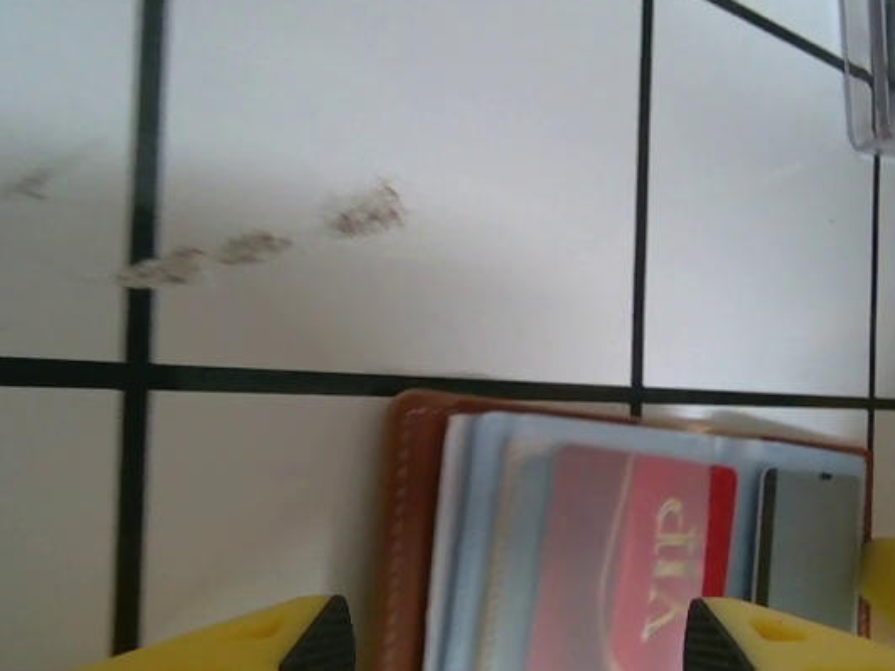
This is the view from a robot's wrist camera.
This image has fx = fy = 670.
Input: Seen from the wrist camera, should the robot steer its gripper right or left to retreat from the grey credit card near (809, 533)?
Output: Left
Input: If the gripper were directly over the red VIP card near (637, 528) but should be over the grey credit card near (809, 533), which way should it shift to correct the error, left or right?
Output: Right
